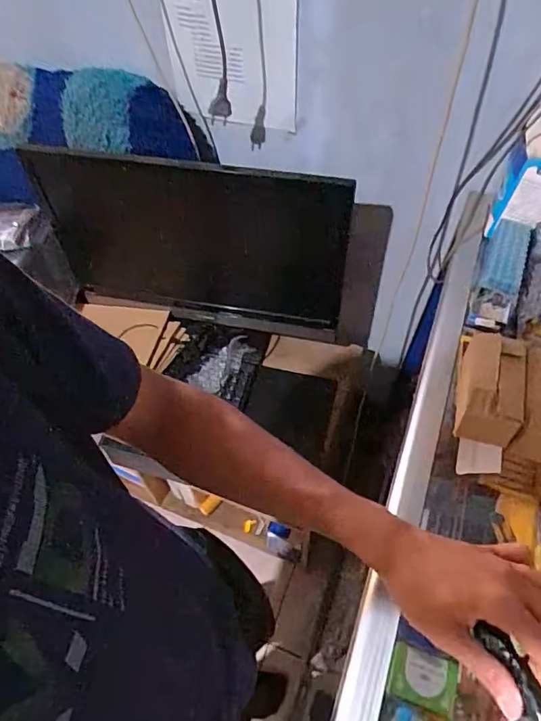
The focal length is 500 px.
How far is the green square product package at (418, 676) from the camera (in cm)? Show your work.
Edges: (389, 668), (457, 693)
Actual size ≈ 10.7 cm
Size in pixels = √((457 - 389)² + (693 - 668)²) = 72 px
Distance = focal length × actual size / size in pixels = 500 × 10.7 / 72 = 74.3 cm
